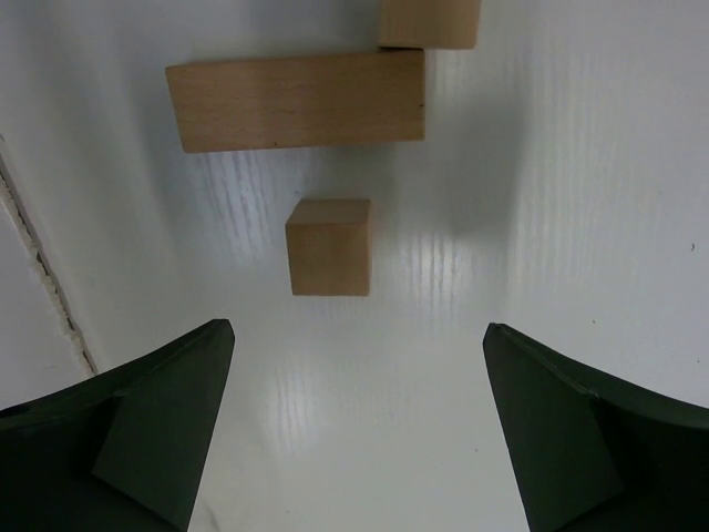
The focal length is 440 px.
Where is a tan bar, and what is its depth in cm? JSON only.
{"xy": [299, 100], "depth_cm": 15.0}
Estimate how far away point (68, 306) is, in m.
0.209
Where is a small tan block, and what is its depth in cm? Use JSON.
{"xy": [329, 245], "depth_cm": 15.7}
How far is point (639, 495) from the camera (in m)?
0.067
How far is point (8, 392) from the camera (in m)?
0.229
